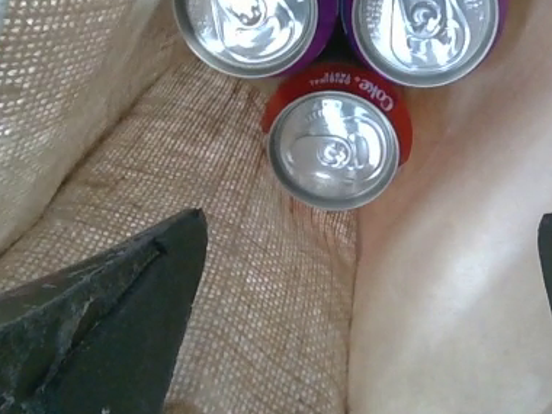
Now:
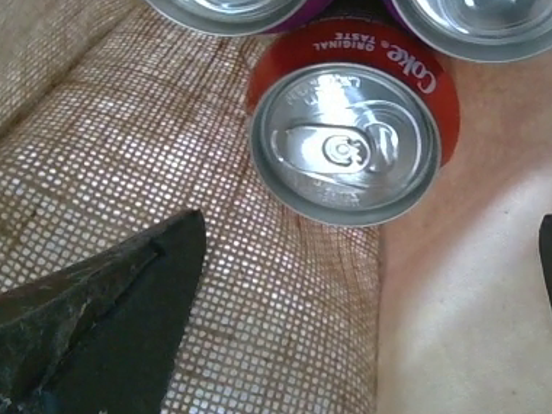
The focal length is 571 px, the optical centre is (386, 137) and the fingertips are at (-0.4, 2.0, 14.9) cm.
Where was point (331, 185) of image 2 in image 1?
[323, 179]
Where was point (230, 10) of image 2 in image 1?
[252, 60]
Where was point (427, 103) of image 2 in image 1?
[388, 118]
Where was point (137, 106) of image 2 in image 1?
[181, 125]
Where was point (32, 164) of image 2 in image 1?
[117, 162]
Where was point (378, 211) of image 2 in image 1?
[356, 198]
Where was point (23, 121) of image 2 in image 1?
[107, 138]
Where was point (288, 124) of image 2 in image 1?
[293, 135]
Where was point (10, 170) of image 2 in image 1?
[104, 165]
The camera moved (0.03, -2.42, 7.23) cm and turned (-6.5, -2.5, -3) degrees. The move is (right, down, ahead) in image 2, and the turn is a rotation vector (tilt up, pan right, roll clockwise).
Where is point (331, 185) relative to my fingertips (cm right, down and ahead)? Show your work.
In image 1: (323, 179)
Lens distortion: small
With the camera's turn undone = (323, 179) rotated by (6.5, 2.5, 3) degrees = (348, 111)
Disparity in y = 111 − 185 = -74 px
Pixels from centre = 111 − 137 = -26 px
Depth = (focal length × move down − pixels from centre × move ahead) / disparity = (571 × (-2.42) − (-26) × 7.23) / (-74) = (-1381.82 − (-187.98)) / (-74) = -1193.84 / (-74) = 16.1 cm
Right of the camera = (x − centre x) × depth / focal length = (331 − 386) × 16.1 / 571 = -1.6 cm
Down from the camera = (y − centre y) × depth / focal length = (185 − 137) × 16.1 / 571 = 1.4 cm
From the fingertips = (right, down, depth) − fingertips = (-1.6, 1.4, 16.1) − (-0.4, 2.0, 14.9) = (-1.2, -0.6, 1.2) cm
Between the fingers? maybe
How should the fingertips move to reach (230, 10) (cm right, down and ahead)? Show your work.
In image 1: (252, 60)
Lens distortion: small
With the camera's turn undone = (252, 60) rotated by (6.5, 2.5, 3) degrees = (281, -13)
Disparity in x = 281 − 230 = 51 px
Pixels from centre = 281 − 386 = -105 px
Depth = (focal length × move right − pixels from centre × move ahead) / disparity = (571 × 0.03 − (-105) × 7.23) / 51 = (17.13 − (-759.15)) / 51 = 776.28 / 51 = 15.2 cm
Right of the camera = (x − centre x) × depth / focal length = (230 − 386) × 15.2 / 571 = -4.2 cm
Down from the camera = (y − centre y) × depth / focal length = (10 − 137) × 15.2 / 571 = -3.4 cm
From the fingertips = (right, down, depth) − fingertips = (-4.2, -3.4, 15.2) − (-0.4, 2.0, 14.9) = (-3.8, -5.4, 0.3) cm
Between the fingers? no
